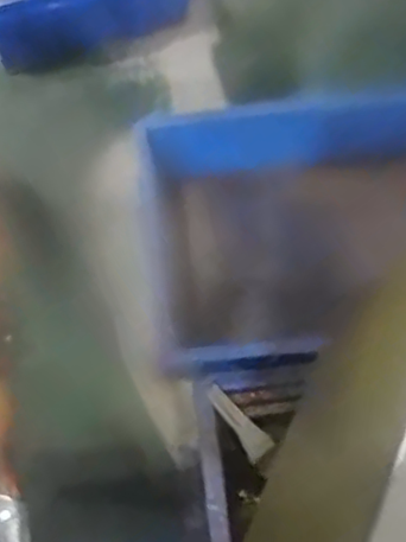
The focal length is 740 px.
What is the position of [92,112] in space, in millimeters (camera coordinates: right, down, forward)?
(-192, -275, 1261)

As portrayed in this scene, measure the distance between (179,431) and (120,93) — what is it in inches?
23.02

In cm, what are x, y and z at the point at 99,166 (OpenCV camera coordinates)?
(-17.7, -17.8, 124.2)

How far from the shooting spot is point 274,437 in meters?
1.040

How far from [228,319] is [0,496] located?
58.0 centimetres

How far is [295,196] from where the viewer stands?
1.236 m

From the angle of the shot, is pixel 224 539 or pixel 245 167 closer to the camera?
pixel 224 539

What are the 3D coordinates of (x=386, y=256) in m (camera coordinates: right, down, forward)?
(0.273, -0.021, 1.168)

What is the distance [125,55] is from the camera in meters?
1.278

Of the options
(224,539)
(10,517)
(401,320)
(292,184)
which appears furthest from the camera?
(292,184)

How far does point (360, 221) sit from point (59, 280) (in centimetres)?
48.3

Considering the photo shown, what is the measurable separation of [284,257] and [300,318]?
0.344ft

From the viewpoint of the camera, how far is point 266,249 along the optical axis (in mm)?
1205

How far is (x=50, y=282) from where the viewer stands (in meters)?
1.170

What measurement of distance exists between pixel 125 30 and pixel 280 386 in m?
0.671

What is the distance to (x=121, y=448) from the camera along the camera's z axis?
1048 millimetres

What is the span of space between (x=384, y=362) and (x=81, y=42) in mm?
718

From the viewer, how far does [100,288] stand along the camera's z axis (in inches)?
46.56

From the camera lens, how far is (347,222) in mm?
1206

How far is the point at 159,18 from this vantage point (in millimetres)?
1272

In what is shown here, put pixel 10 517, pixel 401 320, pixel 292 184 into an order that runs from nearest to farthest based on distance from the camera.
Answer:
pixel 10 517 → pixel 401 320 → pixel 292 184

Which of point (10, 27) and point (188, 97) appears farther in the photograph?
point (188, 97)

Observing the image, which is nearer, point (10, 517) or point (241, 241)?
point (10, 517)
